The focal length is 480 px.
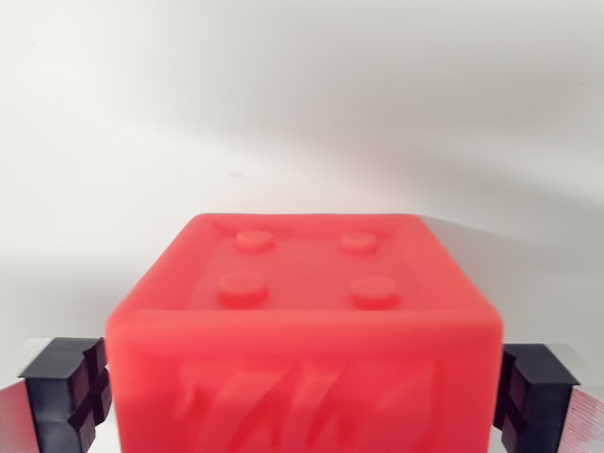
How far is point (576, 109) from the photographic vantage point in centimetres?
10.4

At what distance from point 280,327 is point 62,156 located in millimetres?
71

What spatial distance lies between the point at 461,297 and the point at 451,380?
1.3cm

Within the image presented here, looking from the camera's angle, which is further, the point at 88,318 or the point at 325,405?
the point at 88,318

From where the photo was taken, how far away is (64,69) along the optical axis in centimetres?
10.2

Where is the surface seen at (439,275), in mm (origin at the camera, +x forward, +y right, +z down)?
(82, 22, 8)

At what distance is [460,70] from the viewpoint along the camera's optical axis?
10.1 centimetres

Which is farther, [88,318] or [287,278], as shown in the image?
[88,318]

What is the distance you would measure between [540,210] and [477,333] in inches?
2.18

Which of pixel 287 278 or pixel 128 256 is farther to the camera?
pixel 128 256

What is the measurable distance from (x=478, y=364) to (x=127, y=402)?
0.164ft

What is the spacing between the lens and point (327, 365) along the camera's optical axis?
0.221 ft

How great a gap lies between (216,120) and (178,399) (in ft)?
0.197

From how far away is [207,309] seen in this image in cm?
7.0

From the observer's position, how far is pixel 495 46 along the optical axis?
100 mm

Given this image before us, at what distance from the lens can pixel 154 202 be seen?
11.0cm

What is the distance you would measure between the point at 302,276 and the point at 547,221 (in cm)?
6.4

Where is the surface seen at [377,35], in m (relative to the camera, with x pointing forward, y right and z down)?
(0.099, 0.014, -0.040)

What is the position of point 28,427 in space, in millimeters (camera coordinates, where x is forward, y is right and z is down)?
(83, -48, 34)

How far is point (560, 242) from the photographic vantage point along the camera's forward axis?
0.113 m

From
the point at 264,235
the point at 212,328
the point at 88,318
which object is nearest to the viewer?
the point at 212,328

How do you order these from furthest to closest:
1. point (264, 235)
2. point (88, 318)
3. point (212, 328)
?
point (88, 318) → point (264, 235) → point (212, 328)

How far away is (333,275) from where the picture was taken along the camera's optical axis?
3.25 inches
